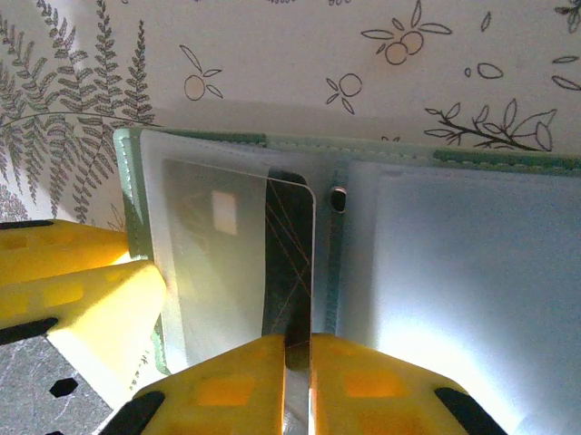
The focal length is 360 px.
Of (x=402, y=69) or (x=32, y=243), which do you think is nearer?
(x=402, y=69)

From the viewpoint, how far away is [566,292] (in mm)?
72

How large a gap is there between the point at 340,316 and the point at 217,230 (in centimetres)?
4.2

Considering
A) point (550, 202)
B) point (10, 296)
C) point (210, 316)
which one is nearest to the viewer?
point (550, 202)

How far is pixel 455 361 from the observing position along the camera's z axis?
8.6 centimetres

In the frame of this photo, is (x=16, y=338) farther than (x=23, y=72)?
No

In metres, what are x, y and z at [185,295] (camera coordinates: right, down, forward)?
(-0.036, 0.027, 0.119)

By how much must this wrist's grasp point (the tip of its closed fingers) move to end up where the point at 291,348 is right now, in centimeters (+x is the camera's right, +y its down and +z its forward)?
(-0.2, -0.1, 0.1)

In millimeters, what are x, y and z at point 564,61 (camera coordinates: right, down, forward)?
(52, -30, 68)

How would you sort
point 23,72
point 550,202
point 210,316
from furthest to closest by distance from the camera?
1. point 23,72
2. point 210,316
3. point 550,202

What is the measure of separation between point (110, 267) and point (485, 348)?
0.108m

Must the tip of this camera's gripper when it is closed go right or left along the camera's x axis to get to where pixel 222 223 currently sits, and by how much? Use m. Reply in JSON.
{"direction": "left", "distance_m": 0.021}

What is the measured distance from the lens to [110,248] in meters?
0.129

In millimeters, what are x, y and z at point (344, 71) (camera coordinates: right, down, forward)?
(13, -37, 89)

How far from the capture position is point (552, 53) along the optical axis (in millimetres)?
68

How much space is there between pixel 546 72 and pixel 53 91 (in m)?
0.174

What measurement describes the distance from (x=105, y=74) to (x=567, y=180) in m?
0.146

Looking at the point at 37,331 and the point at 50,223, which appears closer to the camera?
the point at 37,331

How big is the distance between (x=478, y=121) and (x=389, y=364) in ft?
0.182

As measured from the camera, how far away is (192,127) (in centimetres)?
11.7

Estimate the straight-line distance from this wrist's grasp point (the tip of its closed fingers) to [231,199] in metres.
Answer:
0.044

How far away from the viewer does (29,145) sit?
6.63 inches

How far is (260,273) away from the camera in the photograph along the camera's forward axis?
0.098 metres

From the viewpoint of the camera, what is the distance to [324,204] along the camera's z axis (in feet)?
0.290

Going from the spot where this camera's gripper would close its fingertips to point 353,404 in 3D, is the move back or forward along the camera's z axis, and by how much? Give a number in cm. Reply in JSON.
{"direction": "back", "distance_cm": 3.4}

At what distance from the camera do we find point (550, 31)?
0.222ft

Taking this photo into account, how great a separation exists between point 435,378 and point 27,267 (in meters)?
0.125
